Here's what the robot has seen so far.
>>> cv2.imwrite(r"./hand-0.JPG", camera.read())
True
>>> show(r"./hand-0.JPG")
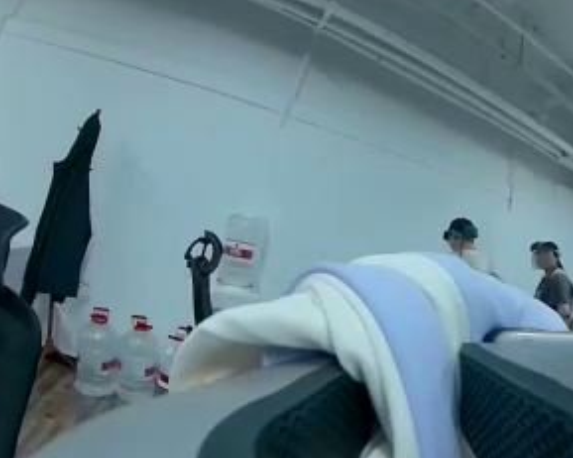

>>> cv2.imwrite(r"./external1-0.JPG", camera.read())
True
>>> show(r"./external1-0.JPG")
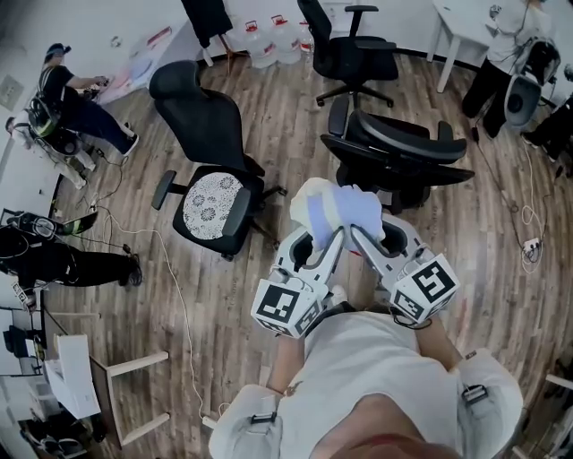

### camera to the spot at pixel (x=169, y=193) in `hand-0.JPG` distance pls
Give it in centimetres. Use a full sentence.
The spot at pixel (x=169, y=193) in `hand-0.JPG` lies at roughly 208 centimeters from the camera.

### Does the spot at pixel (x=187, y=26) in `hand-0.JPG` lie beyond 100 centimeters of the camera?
Yes.

